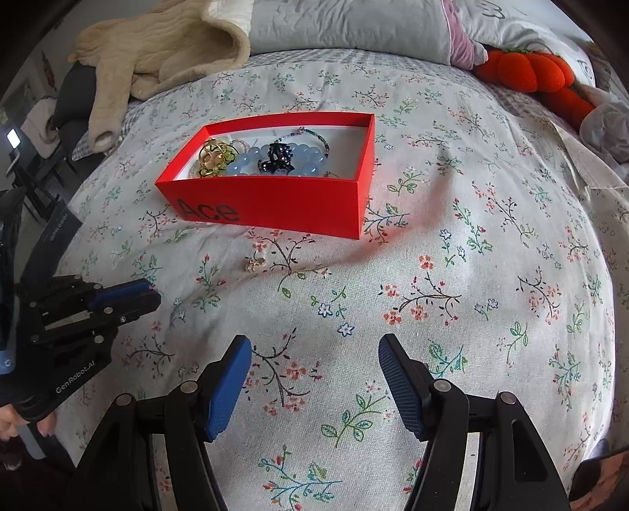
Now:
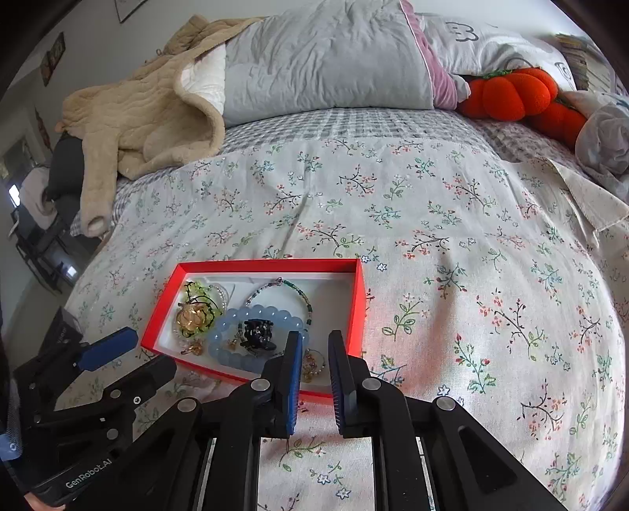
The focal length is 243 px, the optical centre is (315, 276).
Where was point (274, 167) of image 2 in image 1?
[295, 79]
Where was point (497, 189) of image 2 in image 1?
[497, 126]
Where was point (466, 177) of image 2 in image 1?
[470, 111]
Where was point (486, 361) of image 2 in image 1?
[482, 229]
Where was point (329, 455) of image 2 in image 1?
[334, 276]
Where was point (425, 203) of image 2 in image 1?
[430, 121]
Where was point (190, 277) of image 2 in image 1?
[213, 137]
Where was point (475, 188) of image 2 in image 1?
[476, 120]
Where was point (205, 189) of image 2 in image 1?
[225, 96]
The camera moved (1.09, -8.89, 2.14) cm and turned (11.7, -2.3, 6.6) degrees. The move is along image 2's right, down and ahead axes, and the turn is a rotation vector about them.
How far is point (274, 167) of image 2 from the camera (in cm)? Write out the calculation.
Match in image 1: (295, 79)
Lens distortion: too large to triangulate
Depth by eye ≈ 35.9 cm
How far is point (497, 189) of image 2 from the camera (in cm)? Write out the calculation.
Match in image 1: (497, 126)
Lens distortion: too large to triangulate
Depth by eye ≈ 25.7 cm
